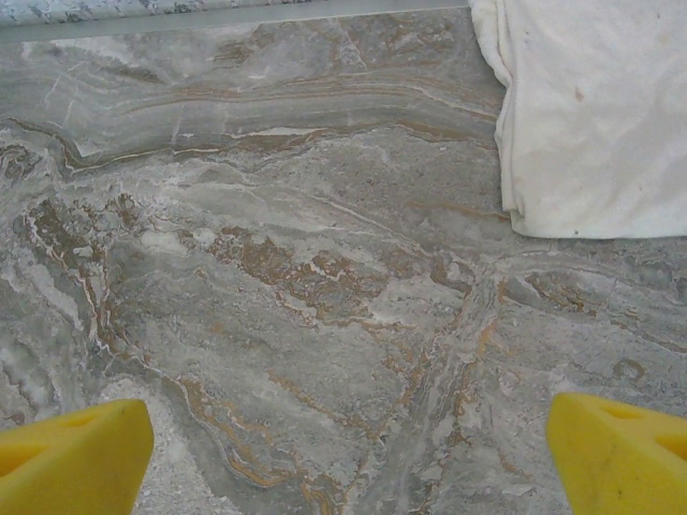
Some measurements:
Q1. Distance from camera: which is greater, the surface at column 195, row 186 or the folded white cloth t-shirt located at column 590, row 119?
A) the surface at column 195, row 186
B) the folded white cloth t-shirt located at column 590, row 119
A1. A

